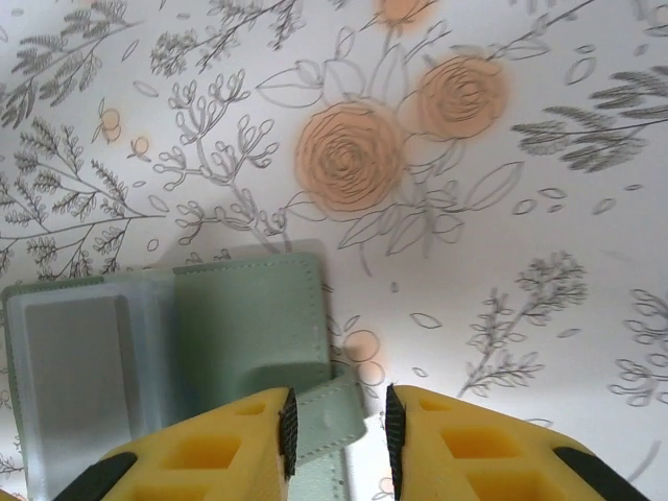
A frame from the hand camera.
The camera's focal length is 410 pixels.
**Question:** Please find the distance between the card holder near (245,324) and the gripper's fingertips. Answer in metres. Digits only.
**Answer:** 0.069

